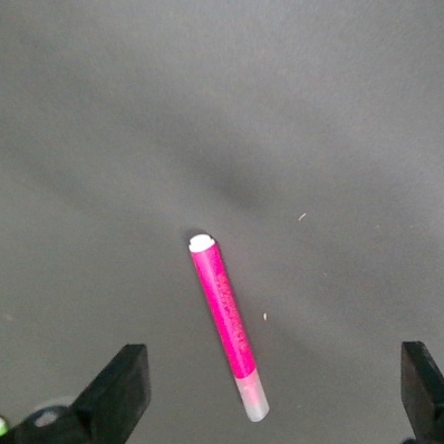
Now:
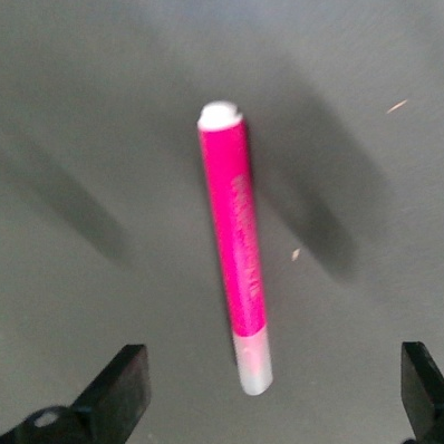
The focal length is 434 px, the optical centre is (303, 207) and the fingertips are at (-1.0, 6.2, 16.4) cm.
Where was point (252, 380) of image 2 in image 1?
[254, 410]
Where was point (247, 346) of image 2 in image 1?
[245, 385]
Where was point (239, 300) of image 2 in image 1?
[234, 354]
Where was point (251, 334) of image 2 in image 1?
[246, 375]
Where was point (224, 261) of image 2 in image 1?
[220, 329]
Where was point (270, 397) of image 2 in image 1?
[270, 423]
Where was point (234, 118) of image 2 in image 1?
[210, 242]
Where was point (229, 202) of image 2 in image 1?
[216, 290]
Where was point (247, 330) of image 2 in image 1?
[243, 373]
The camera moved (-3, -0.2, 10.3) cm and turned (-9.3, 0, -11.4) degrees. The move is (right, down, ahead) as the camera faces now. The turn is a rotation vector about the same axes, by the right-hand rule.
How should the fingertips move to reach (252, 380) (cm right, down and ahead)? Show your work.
Same point in image 1: (254, 410)
Lens distortion: small
Corrected for the turn = (254, 410) rotated by (9.3, 0, 11.4) degrees = (227, 317)
Parallax in y = 317 - 380 = -63 px
Pixels from centre = 317 - 207 = 110 px
Depth = (focal length * move down - pixels from centre * move ahead) / parallax = (434 * (-0.2) - 110 * 10.3) / (-63) = (-86.8 - 1133) / (-63) = -1219.8 / (-63) = 19.4 cm
Right of the camera = (x - centre x) * depth / focal length = (252 - 303) * 19.4 / 434 = -2.3 cm
Down from the camera = (y - centre y) * depth / focal length = (380 - 207) * 19.4 / 434 = 7.7 cm
Offset = (right, down, depth) - fingertips = (-2.3, 7.7, 19.4) - (-1.0, 6.2, 16.4) = (-1.3, 1.5, 3.0) cm
Between the fingers? no
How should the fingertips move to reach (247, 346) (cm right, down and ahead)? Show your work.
Same point in image 1: (245, 385)
Lens distortion: small
Corrected for the turn = (245, 385) rotated by (9.3, 0, 11.4) degrees = (222, 294)
Parallax in y = 294 - 346 = -52 px
Pixels from centre = 294 - 207 = 87 px
Depth = (focal length * move down - pixels from centre * move ahead) / parallax = (434 * (-0.2) - 87 * 10.3) / (-52) = (-86.8 - 896.1) / (-52) = -982.9 / (-52) = 18.9 cm
Right of the camera = (x - centre x) * depth / focal length = (247 - 303) * 18.9 / 434 = -2.4 cm
Down from the camera = (y - centre y) * depth / focal length = (346 - 207) * 18.9 / 434 = 6.1 cm
Offset = (right, down, depth) - fingertips = (-2.4, 6.1, 18.9) - (-1.0, 6.2, 16.4) = (-1.4, -0.1, 2.5) cm
Between the fingers? no
